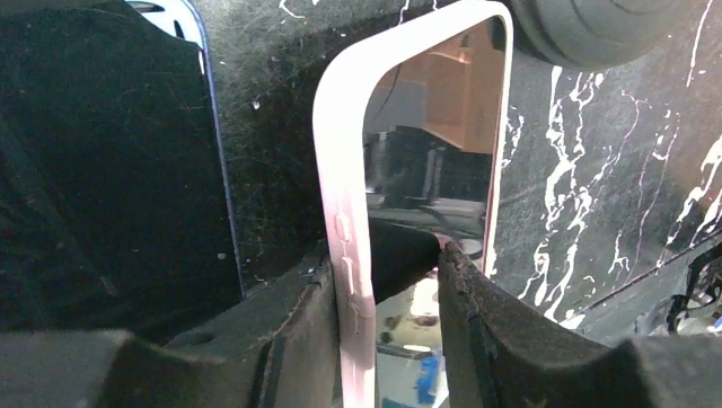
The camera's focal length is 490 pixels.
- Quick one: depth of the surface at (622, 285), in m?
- 0.290 m
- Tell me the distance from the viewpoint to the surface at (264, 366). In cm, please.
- 6.4 cm
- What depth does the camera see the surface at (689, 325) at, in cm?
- 38.5 cm
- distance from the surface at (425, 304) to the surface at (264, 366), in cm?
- 9.4 cm
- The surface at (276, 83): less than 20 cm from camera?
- Yes
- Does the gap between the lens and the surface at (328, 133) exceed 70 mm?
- Yes
